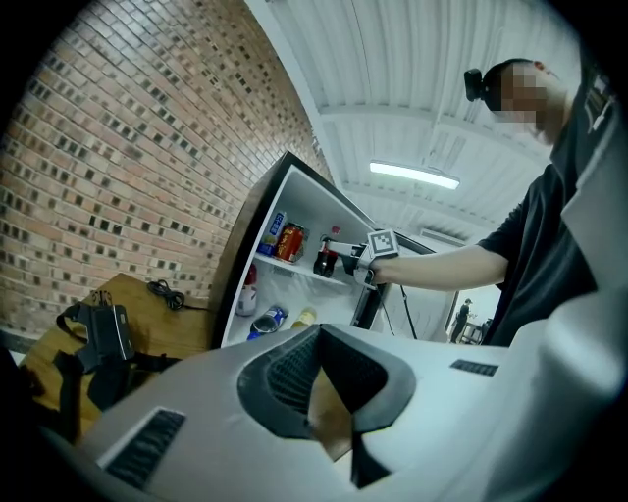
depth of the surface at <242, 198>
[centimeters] 106.1 centimeters
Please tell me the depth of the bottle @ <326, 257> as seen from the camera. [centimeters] 43.6 centimeters
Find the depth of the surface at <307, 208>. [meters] 0.467 meters
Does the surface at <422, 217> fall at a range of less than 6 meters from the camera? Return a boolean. true
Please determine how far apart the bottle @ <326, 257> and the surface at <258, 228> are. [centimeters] 22.9 centimeters
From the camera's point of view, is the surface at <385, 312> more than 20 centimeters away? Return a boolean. true
